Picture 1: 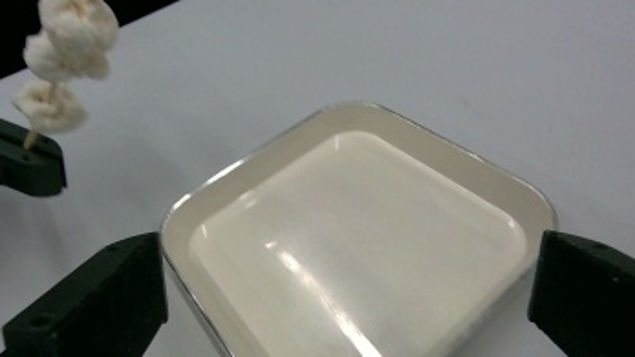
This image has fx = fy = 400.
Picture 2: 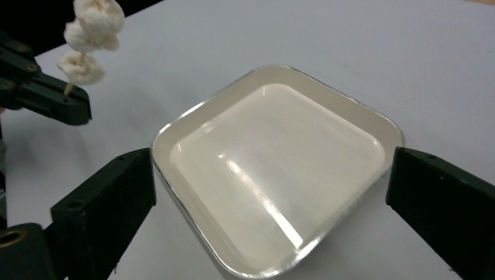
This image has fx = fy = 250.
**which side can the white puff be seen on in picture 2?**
Left.

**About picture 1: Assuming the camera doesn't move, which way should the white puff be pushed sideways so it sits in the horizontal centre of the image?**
Right.

